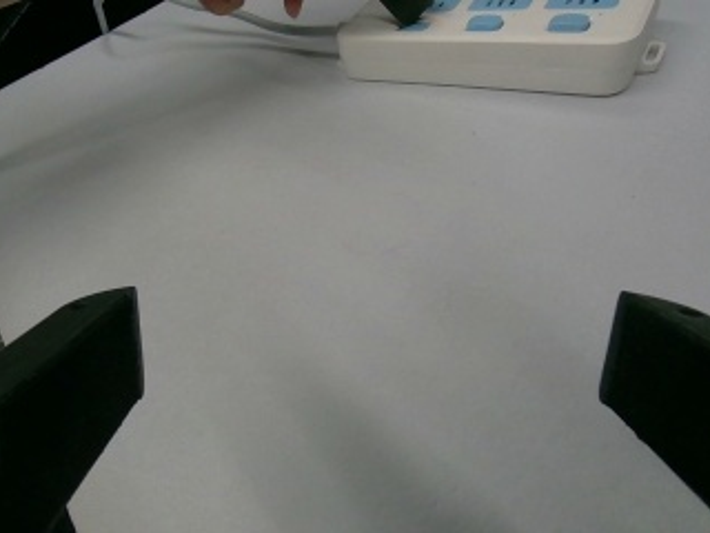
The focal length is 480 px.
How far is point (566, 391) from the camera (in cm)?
15.3
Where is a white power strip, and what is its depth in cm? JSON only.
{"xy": [571, 47], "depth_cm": 22.8}
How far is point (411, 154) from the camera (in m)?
0.251
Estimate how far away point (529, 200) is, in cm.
20.7
